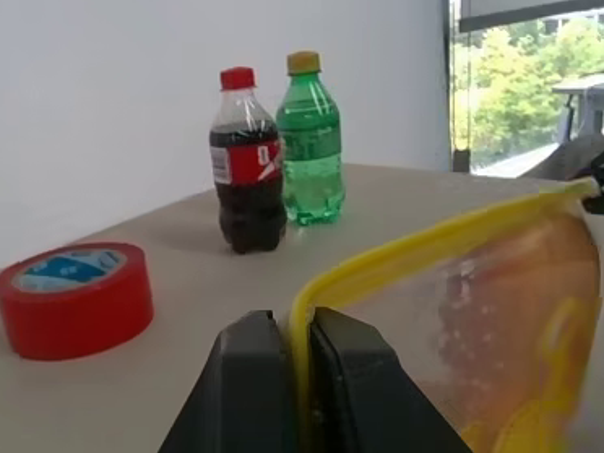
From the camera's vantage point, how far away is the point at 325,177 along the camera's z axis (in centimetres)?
59.9

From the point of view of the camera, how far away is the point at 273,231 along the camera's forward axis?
56.2cm

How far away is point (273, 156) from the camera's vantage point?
54.3cm

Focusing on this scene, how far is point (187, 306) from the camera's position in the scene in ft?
1.565

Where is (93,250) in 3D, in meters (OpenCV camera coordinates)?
(-0.162, 0.019, 0.484)

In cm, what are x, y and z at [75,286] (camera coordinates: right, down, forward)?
(-15.5, 4.1, 42.2)

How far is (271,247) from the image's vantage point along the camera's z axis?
0.566 meters

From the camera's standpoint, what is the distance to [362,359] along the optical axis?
0.246 feet

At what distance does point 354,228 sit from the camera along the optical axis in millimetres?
604

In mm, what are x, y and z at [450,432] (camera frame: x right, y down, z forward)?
(16, 22, 68)

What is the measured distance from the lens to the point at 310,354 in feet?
0.275

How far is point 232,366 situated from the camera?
0.239ft
